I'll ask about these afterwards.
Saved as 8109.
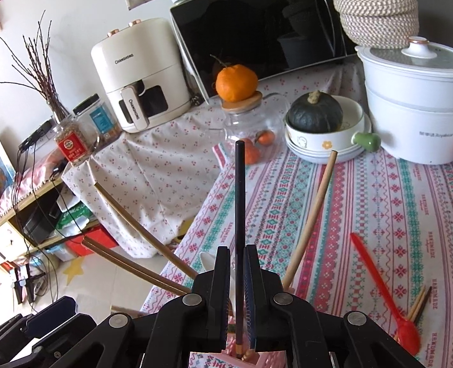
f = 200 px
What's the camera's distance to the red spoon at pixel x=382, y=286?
About 21.8 cm

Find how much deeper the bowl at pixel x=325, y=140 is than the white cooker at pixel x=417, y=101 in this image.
About 11.8 cm

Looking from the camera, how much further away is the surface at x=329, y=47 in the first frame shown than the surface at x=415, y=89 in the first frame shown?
About 25.5 cm

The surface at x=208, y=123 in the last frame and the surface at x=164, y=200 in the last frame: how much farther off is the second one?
About 10.8 cm

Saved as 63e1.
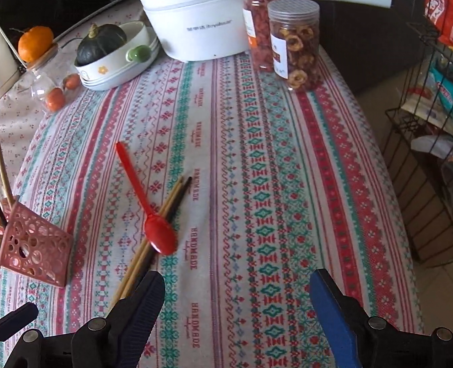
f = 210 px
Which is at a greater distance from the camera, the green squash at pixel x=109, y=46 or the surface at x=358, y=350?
The green squash at pixel x=109, y=46

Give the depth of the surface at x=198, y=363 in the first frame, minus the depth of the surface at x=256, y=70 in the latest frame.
-12.3 cm

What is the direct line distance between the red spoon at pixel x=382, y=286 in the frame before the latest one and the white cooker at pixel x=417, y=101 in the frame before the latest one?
About 26.4 cm

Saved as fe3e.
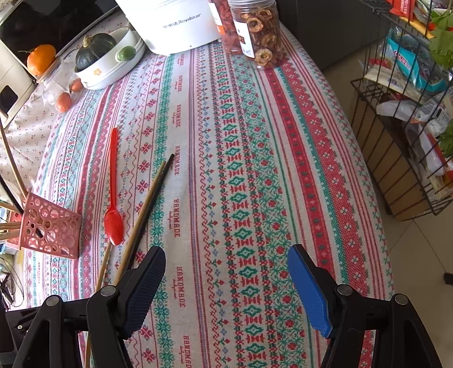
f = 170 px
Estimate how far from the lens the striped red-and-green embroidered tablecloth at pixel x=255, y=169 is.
About 21.4 cm

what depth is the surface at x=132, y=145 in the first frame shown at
About 63.9 cm

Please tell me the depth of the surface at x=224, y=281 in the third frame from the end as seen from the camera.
About 9.1 cm

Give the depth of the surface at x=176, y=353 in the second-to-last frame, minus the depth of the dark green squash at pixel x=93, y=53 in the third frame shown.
-11.4 cm

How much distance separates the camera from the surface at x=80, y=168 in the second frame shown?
About 32.5 cm

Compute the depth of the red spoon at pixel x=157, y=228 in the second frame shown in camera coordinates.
About 23.6 cm

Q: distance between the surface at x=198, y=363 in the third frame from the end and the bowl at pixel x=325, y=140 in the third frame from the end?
About 38.0 cm

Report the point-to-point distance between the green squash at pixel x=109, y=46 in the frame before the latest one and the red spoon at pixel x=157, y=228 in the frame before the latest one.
About 34.8 cm

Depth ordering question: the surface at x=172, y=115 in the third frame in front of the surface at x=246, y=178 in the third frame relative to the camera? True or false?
False

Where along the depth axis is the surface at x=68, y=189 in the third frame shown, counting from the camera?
About 28.8 cm

